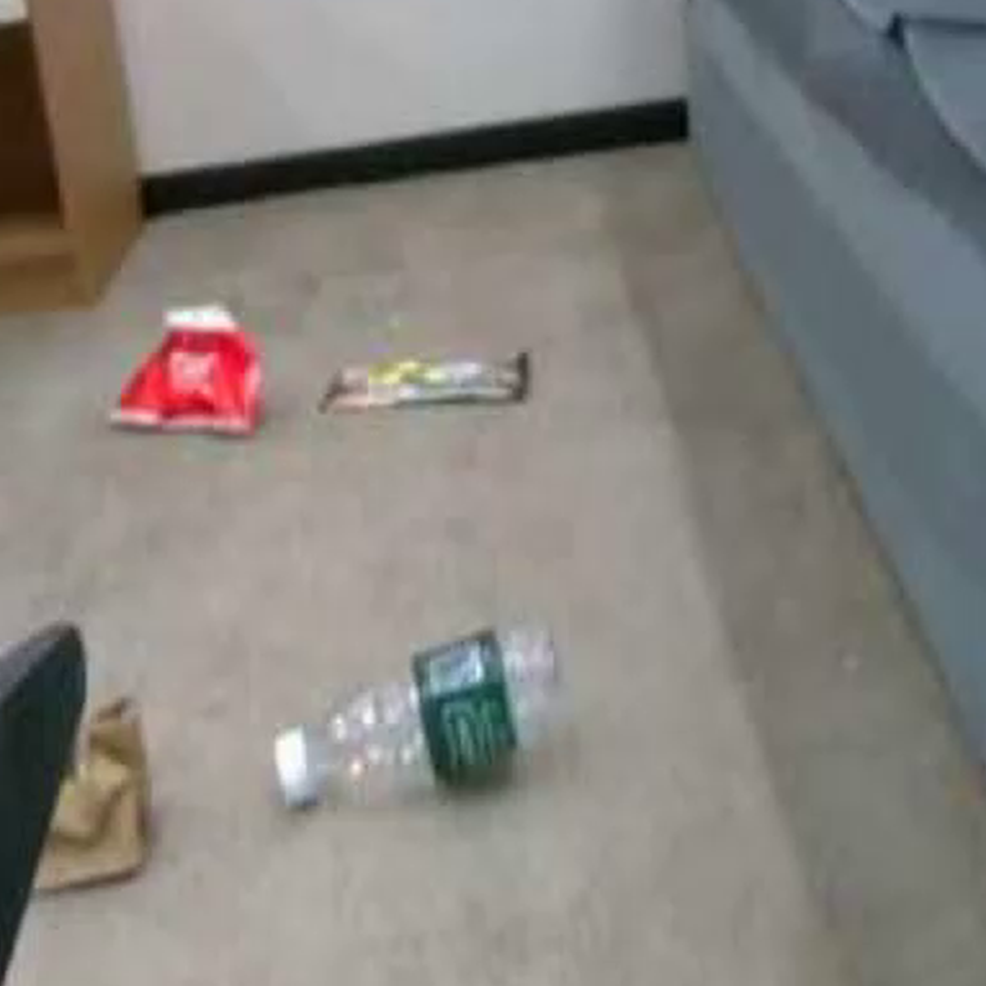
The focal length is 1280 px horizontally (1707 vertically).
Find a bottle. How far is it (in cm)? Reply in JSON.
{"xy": [480, 698], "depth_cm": 75.6}
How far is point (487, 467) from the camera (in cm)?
112.9
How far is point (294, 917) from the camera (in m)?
0.714
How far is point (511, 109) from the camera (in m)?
1.879
